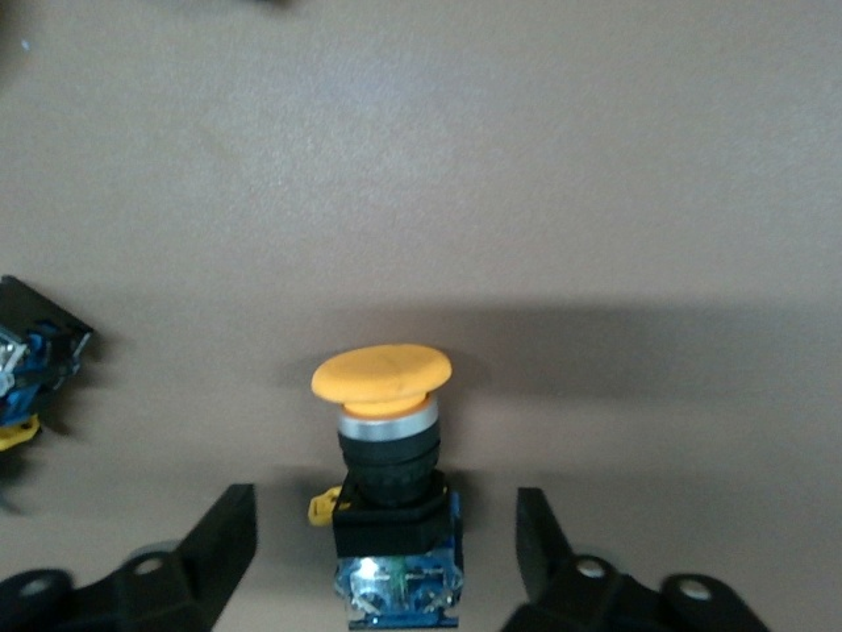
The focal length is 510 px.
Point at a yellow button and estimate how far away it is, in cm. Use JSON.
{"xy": [384, 381], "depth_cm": 13.4}
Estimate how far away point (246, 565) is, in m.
0.14
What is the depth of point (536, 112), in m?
0.15
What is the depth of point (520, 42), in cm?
14.7
